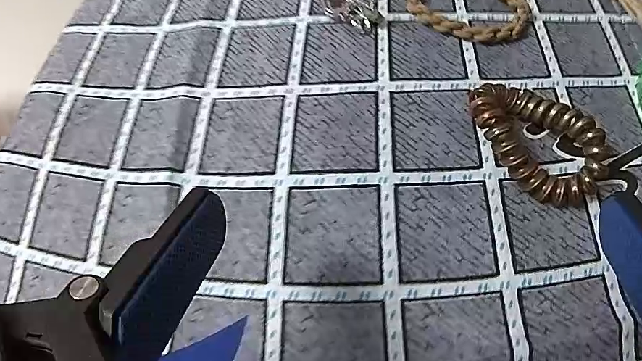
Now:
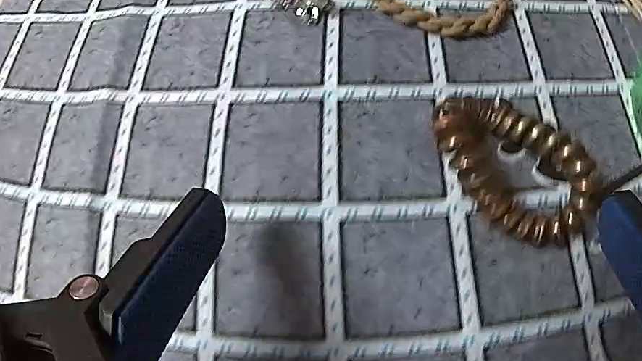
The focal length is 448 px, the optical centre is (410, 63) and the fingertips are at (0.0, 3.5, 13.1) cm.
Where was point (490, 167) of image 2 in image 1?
[517, 139]
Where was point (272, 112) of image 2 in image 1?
[334, 102]
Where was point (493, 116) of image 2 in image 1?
[518, 101]
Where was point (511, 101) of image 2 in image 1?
[534, 91]
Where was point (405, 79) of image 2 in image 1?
[445, 76]
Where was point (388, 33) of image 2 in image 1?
[429, 40]
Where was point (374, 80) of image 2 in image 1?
[419, 76]
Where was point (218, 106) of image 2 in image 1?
[287, 98]
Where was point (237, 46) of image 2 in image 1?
[301, 51]
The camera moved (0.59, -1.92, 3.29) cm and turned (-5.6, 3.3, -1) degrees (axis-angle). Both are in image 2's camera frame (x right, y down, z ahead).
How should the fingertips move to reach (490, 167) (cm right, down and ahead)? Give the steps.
In image 1: (517, 139)
Lens distortion: small
With the camera's turn undone = (517, 139) rotated by (5.6, -3.3, 1) degrees = (488, 95)
Shift in y = 95 - 167 = -72 px
Pixels from centre = 95 - 63 = 32 px
Depth = (focal length × move down - pixels from centre × move ahead) / shift = (448 × (-1.92) - 32 × 3.29) / (-72) = (-860.16 - 105.28) / (-72) = -965.44 / (-72) = 13.4 cm
Right of the camera = (x - centre x) × depth / focal length = (490 - 410) × 13.4 / 448 = 2.4 cm
Down from the camera = (y - centre y) × depth / focal length = (167 - 63) × 13.4 / 448 = 3.1 cm
Offset = (right, down, depth) - fingertips = (2.4, 3.1, 13.4) - (0.0, 3.5, 13.1) = (2.4, -0.4, 0.3) cm
Between the fingers? maybe
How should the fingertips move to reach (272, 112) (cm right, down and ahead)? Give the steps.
In image 1: (334, 102)
Lens distortion: small
With the camera's turn undone = (334, 102) rotated by (5.6, -3.3, 1) degrees = (307, 57)
Shift in y = 57 - 112 = -55 px
Pixels from centre = 57 - 63 = -6 px
Depth = (focal length × move down - pixels from centre × move ahead) / shift = (448 × (-1.92) - (-6) × 3.29) / (-55) = (-860.16 - (-19.74)) / (-55) = -840.42 / (-55) = 15.3 cm
Right of the camera ≈ -4.9 cm
Down from the camera ≈ 1.7 cm
Offset = (right, down, depth) - fingertips = (-4.9, 1.7, 15.3) - (0.0, 3.5, 13.1) = (-4.9, -1.8, 2.2) cm
Between the fingers? no
